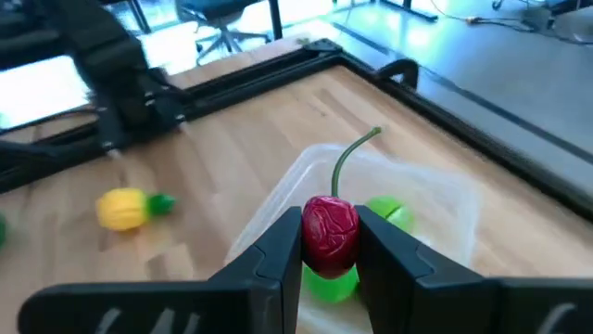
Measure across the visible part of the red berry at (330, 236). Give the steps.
Real size ≈ 2.5 cm
Opposite edges: (330, 197), (330, 278)
Size in the image = 278 - 197 = 81 px
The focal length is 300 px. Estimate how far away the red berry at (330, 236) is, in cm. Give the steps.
Depth = focal length * real size / size in the image = 300 * 2.5 / 81 = 9.3 cm
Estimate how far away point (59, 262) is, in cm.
32.7
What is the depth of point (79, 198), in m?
0.393
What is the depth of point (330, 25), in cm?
296.9
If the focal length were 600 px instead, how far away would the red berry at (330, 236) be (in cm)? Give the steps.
Depth = focal length * real size / size in the image = 600 * 2.5 / 81 = 18.5 cm
